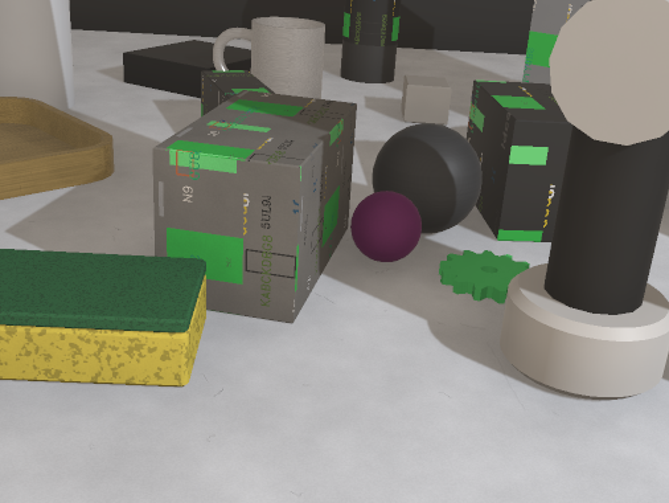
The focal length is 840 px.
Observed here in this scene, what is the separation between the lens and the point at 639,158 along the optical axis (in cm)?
32.6

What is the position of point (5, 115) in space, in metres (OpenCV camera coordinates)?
(-0.257, -0.106, 0.667)

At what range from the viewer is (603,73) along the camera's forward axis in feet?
1.022

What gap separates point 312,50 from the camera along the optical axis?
0.744 meters

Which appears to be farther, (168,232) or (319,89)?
(319,89)

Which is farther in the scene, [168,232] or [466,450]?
[168,232]

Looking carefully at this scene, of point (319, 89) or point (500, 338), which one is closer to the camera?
point (500, 338)

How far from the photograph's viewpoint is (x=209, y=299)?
0.407 meters

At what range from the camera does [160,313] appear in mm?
338

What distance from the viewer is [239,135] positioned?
1.342ft

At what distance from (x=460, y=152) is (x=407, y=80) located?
303 millimetres

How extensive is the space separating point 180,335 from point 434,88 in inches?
18.85

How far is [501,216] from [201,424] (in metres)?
0.255

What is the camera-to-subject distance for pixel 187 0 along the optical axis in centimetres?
108.5

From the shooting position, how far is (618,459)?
31.9 cm

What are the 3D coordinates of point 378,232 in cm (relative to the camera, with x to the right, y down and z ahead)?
(2.4, -1.0, 45.3)

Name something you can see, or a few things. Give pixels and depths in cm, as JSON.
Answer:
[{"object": "ball", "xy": [386, 227], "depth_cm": 45.1}, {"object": "mug", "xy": [23, 36], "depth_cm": 68.4}, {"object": "box", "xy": [179, 65], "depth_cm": 79.7}]

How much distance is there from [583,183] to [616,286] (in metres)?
0.046
